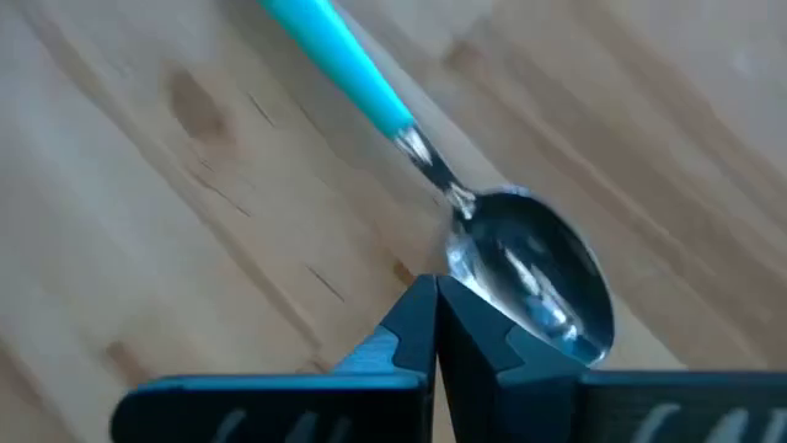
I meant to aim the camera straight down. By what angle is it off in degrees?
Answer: 16
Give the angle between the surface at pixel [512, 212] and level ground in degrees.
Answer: 3
